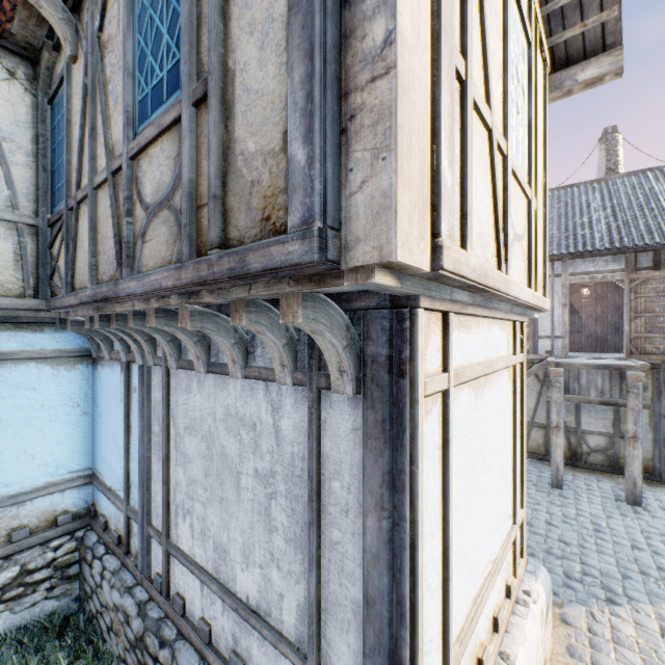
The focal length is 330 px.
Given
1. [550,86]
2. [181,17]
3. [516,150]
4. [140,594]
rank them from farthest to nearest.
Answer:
[550,86], [140,594], [516,150], [181,17]

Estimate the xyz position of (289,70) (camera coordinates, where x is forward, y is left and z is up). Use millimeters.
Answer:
(1311, 170, 1034)

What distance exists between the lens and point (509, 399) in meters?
3.44

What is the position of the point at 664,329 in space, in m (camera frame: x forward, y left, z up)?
(8.08, -8.07, 0.06)

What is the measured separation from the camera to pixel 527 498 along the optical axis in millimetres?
7527

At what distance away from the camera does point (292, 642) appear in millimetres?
2189

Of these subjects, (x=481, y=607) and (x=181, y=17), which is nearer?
(x=181, y=17)

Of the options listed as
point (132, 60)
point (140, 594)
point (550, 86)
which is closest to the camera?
point (132, 60)

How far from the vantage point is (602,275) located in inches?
353

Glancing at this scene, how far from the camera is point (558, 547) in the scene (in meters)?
5.82

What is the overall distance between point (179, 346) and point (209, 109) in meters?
2.09

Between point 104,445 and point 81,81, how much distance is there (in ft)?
13.7

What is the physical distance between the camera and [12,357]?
4.12 metres

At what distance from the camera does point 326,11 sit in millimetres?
1255

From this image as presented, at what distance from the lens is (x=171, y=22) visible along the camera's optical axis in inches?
79.3

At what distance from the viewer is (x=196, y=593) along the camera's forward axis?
297 cm

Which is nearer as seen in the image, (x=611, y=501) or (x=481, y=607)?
(x=481, y=607)

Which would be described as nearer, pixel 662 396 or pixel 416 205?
pixel 416 205

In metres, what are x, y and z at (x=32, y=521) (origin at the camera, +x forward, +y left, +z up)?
(4.30, 3.87, -2.44)

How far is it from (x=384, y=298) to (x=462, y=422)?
1.18m

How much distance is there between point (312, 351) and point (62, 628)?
5213 mm

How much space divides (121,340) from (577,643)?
6523 millimetres

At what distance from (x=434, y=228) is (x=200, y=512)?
301cm
